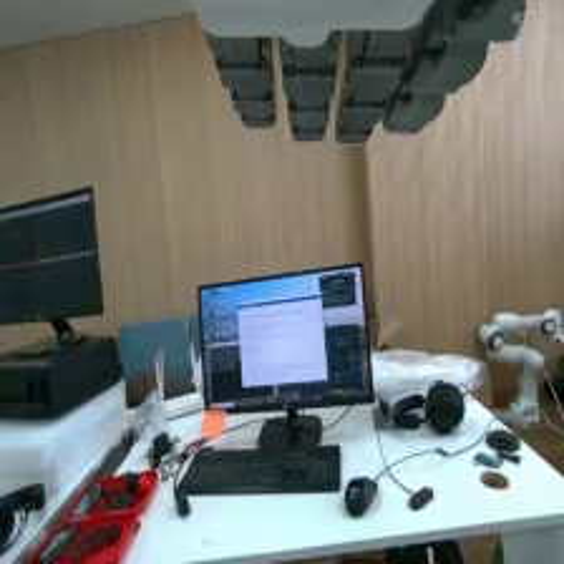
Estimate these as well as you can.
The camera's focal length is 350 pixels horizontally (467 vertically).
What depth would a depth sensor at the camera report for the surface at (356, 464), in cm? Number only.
94.7
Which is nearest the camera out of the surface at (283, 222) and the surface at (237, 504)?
surface at (237, 504)
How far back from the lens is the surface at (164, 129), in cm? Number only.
281.0
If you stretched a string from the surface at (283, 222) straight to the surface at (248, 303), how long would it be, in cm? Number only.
167.3
